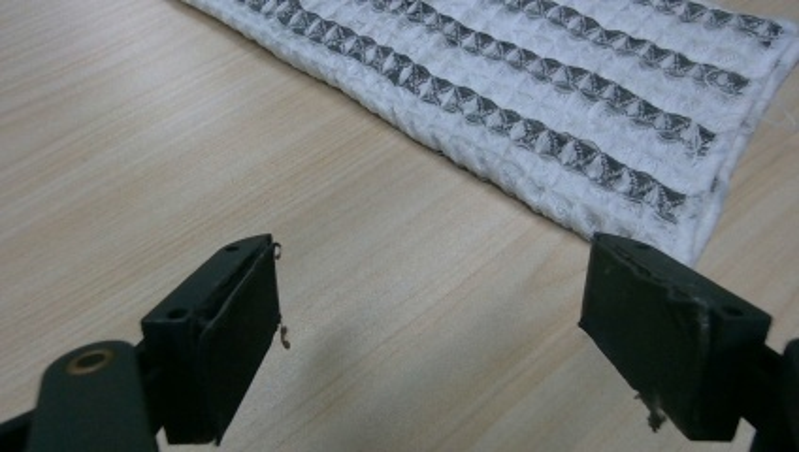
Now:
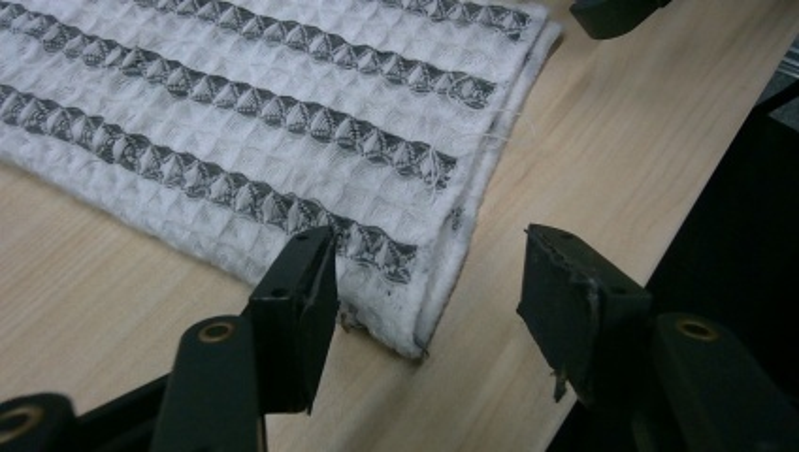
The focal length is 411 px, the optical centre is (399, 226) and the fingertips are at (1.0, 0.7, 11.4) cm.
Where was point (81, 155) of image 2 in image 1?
[373, 74]
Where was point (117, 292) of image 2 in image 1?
[398, 186]
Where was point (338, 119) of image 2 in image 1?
[601, 84]
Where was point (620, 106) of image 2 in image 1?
out of view
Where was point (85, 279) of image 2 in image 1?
[372, 170]
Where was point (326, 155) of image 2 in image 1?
[595, 110]
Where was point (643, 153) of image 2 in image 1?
out of view
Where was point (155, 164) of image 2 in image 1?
[433, 93]
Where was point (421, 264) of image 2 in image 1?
[690, 210]
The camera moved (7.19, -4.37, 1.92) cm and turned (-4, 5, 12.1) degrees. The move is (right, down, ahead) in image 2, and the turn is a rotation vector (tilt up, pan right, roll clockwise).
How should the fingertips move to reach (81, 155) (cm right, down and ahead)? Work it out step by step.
In image 1: (373, 74)
Lens distortion: small
With the camera's turn undone = (373, 74) rotated by (4, -5, -12.1) degrees = (300, 52)
Shift in x = 300 - 81 = 219 px
Pixels from centre = 300 - 399 = -99 px
Depth = (focal length * move right - pixels from centre * move ahead) / shift = (411 * 7.19 - (-99) * 1.92) / 219 = (2955.09 - (-190.08)) / 219 = 3145.17 / 219 = 14.4 cm
Right of the camera: about -11.3 cm
Down from the camera: about -2.5 cm
Offset = (right, down, depth) - fingertips = (-11.3, -2.5, 14.4) - (1.0, 0.7, 11.4) = (-12.3, -3.2, 3.0) cm
Between the fingers? no
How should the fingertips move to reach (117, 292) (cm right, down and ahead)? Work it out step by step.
In image 1: (398, 186)
Lens distortion: small
With the camera's turn undone = (398, 186) rotated by (4, -5, -12.1) degrees = (351, 162)
Shift in x = 351 - 117 = 234 px
Pixels from centre = 351 - 399 = -48 px
Depth = (focal length * move right - pixels from centre * move ahead) / shift = (411 * 7.19 - (-48) * 1.92) / 234 = (2955.09 - (-92.16)) / 234 = 3047.25 / 234 = 13.0 cm
Right of the camera = (x - centre x) * depth / focal length = (117 - 399) * 13.0 / 411 = -8.9 cm
Down from the camera = (y - centre y) * depth / focal length = (292 - 226) * 13.0 / 411 = 2.1 cm
Offset = (right, down, depth) - fingertips = (-8.9, 2.1, 13.0) - (1.0, 0.7, 11.4) = (-9.9, 1.4, 1.6) cm
Between the fingers? no
